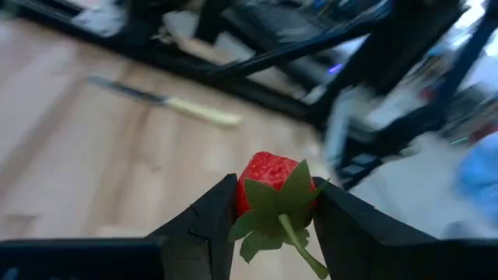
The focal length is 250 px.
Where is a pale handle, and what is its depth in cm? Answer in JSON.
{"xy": [205, 113], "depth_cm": 37.7}
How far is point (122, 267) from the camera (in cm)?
3.6
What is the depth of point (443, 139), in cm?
424.4
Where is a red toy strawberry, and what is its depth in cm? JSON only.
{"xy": [277, 190], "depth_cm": 8.5}
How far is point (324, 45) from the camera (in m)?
0.409
